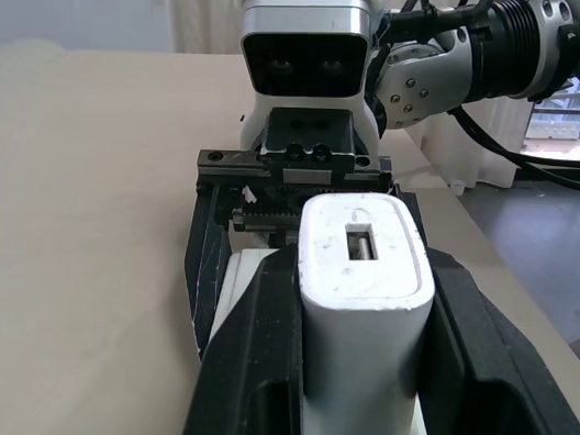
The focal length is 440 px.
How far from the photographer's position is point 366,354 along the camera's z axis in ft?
0.230

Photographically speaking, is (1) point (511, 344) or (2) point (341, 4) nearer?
(1) point (511, 344)

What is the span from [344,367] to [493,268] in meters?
0.172

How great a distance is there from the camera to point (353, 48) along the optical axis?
139mm

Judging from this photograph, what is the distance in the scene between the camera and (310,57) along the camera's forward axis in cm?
14.4

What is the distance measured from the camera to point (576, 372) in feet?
0.502

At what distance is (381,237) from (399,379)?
0.025 meters

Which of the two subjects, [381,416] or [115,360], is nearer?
[381,416]

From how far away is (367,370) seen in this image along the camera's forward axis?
2.83 inches

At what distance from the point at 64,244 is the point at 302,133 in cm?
14.2

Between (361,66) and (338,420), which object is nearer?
(338,420)

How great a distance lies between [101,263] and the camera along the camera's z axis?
0.699ft

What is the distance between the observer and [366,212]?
0.087m

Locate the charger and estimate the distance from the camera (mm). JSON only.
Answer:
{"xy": [366, 290], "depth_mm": 69}

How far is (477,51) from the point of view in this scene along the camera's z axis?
24.4 cm

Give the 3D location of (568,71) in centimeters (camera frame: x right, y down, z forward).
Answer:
(16.8, -8.8, 25.4)

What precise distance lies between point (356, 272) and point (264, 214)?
0.109 metres

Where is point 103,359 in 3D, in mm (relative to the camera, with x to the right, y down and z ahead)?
(-69, 53, 163)
